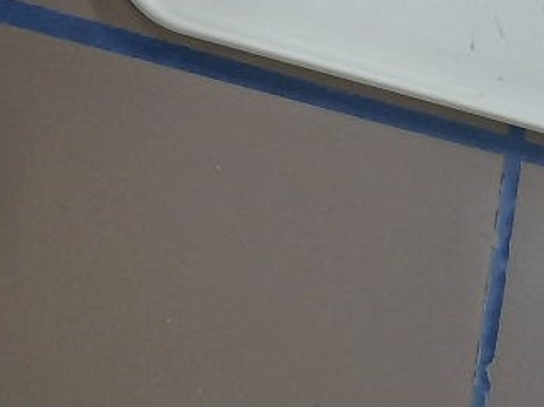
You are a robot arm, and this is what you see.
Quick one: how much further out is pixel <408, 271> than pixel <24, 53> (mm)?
Depth difference is 61 millimeters.
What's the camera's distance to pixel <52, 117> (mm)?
285 millimeters, roughly.
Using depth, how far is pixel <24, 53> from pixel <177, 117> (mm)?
The distance is about 62 millimeters.
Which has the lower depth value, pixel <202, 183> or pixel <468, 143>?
Pixel <202, 183>, by the look of it.
